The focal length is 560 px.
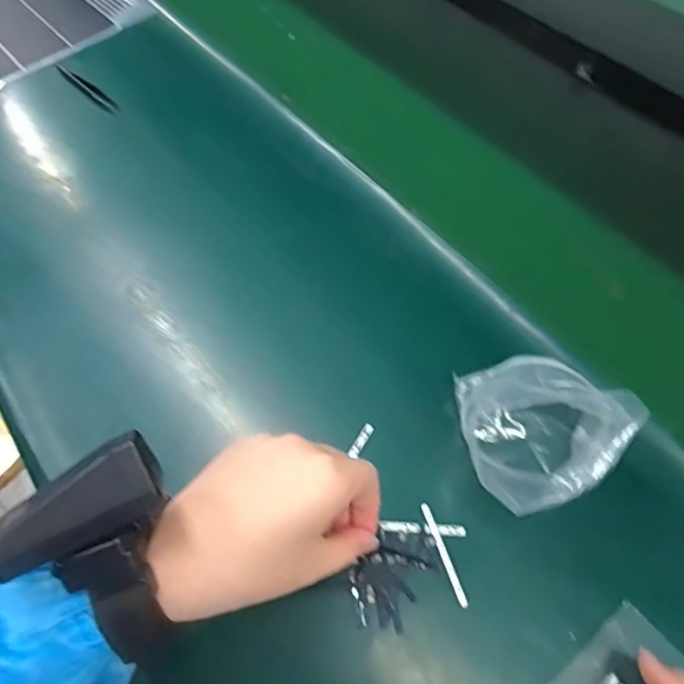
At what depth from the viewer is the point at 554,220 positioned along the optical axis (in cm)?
72.4

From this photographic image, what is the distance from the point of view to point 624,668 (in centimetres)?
32.1

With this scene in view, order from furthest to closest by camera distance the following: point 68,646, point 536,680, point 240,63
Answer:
point 240,63
point 536,680
point 68,646

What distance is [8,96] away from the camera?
58.1cm

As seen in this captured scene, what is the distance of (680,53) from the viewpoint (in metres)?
0.706

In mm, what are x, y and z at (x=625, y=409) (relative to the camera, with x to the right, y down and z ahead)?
(159, 37, 325)

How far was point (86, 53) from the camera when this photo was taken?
0.623 m

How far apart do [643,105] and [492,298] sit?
13.57 inches

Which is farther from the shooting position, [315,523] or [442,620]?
[442,620]

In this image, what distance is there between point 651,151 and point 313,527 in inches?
23.28

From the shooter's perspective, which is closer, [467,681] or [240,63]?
[467,681]

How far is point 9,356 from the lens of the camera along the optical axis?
1.427ft

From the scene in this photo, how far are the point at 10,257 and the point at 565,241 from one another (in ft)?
2.086

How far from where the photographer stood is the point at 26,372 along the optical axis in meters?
0.436

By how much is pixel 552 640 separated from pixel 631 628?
0.045m

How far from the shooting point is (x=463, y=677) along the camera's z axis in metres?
0.322

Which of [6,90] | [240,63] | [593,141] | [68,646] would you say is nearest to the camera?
[68,646]

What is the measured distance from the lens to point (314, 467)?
10.98 inches

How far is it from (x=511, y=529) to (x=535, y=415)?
76 millimetres

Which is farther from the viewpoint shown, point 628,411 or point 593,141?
point 593,141

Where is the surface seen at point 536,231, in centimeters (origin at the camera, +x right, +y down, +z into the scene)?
(25.2, -14.5, 73.9)

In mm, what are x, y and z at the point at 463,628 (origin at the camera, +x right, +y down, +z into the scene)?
(70, 165, 335)

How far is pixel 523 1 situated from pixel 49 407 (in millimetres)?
770
